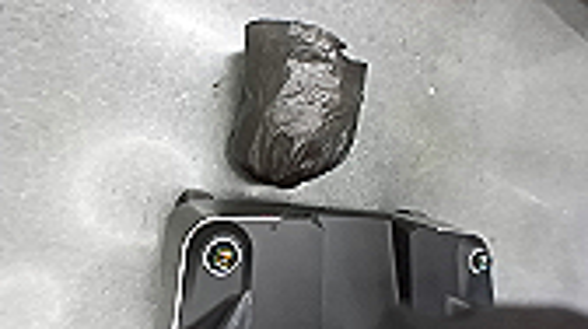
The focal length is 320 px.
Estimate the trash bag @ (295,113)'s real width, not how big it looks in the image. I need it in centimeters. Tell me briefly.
The breadth of the trash bag @ (295,113) is about 25.1 centimeters.
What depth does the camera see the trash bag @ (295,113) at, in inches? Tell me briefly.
In camera coordinates, the trash bag @ (295,113) has a depth of 24.4 inches.
